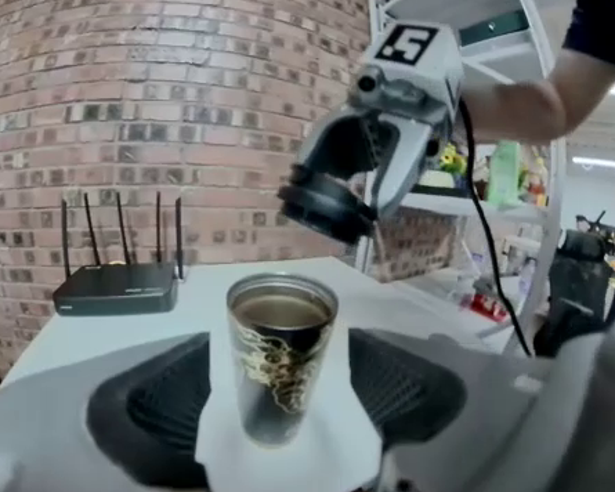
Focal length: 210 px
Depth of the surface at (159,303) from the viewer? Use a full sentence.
Along the camera's viewing axis, the surface at (159,303) is 32.1 centimetres out.
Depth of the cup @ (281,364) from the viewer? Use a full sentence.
Along the camera's viewing axis, the cup @ (281,364) is 12.2 centimetres out.
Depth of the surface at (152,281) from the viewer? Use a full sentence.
Along the camera's viewing axis, the surface at (152,281) is 35.1 centimetres out.
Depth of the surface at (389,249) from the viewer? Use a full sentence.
Along the camera's viewing axis, the surface at (389,249) is 98.4 centimetres out.
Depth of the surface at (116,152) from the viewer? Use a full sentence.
Along the camera's viewing axis, the surface at (116,152) is 37.1 centimetres out.
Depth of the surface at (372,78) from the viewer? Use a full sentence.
Along the camera's viewing axis, the surface at (372,78) is 15.0 centimetres out.
